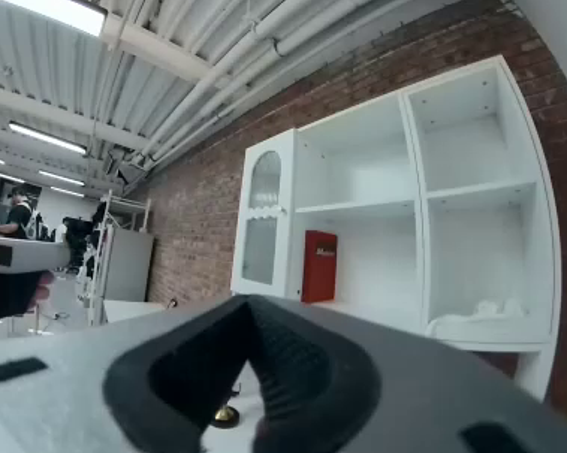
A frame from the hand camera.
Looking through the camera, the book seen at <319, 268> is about 82 cm away.
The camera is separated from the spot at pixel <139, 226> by 309 cm.
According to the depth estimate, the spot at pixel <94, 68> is 134 cm from the camera.
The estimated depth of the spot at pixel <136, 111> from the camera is 209 cm.
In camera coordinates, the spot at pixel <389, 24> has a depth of 86 cm.
